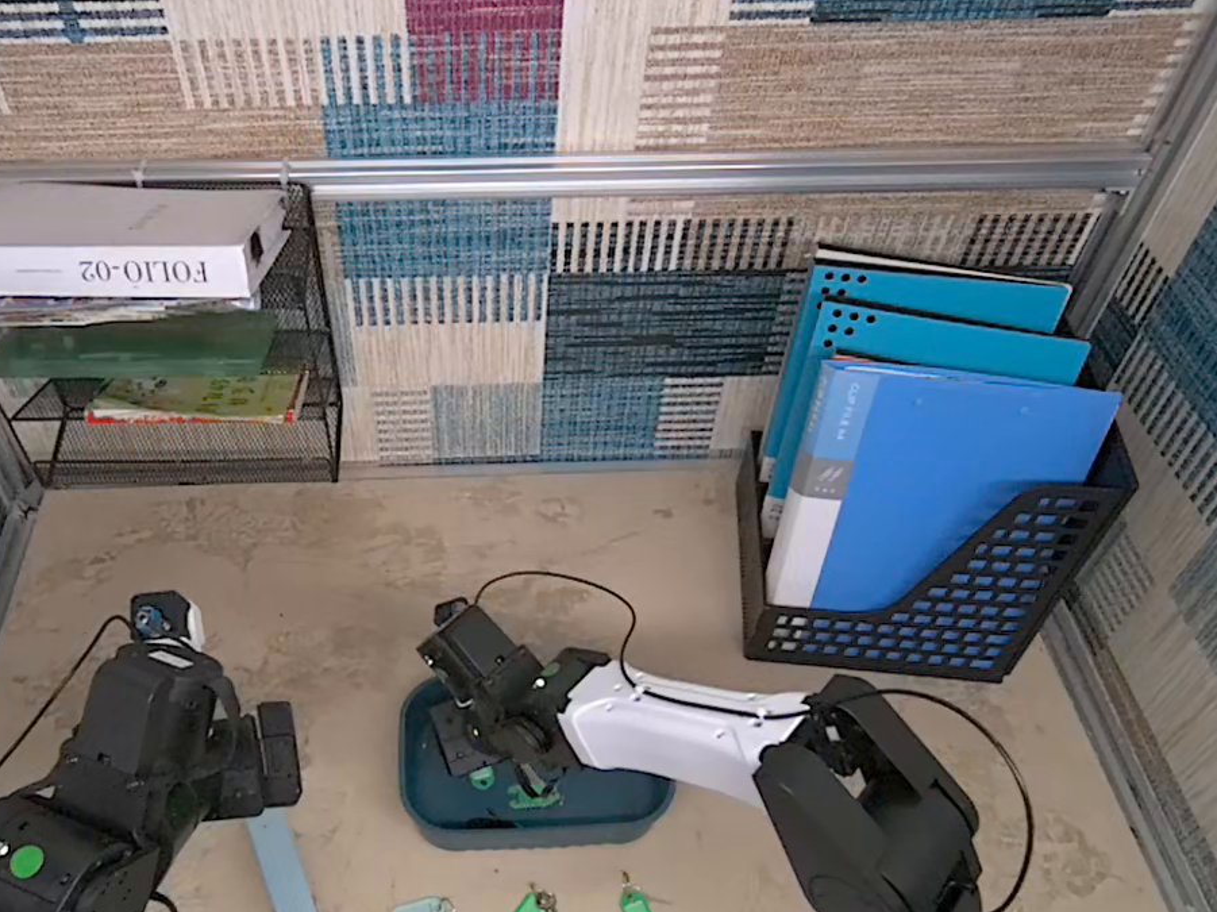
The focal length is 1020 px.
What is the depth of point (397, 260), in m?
1.057
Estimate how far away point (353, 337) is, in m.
1.126
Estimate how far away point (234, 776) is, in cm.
64.7
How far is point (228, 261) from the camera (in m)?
0.795
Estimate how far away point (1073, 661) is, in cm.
110.4
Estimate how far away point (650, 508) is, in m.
1.195
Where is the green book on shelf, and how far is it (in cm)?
(215, 342), 103.4 cm
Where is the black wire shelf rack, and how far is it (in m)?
(96, 391), 1.033 m
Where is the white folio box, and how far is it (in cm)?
(134, 237), 83.2 cm
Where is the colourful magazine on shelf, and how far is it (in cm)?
(208, 396), 102.2 cm
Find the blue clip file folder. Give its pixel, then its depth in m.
(905, 468), 0.891 m
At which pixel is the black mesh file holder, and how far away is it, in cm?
(970, 619), 97.4 cm
